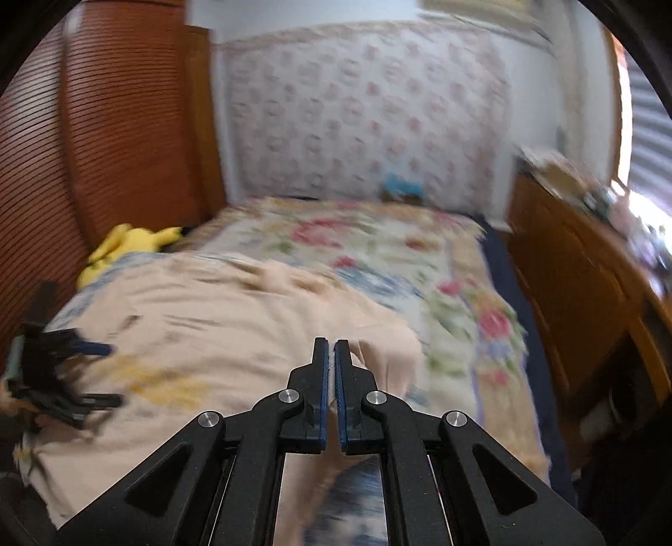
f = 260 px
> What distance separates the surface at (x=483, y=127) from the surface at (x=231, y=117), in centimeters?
210.7 cm
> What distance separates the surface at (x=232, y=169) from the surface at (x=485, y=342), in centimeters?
241.4 cm
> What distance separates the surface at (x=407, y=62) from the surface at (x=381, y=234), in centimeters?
144.7 cm
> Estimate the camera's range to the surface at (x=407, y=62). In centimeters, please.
133.3 cm
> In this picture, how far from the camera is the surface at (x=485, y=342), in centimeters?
59.5 cm
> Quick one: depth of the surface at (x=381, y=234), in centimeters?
112.1 cm
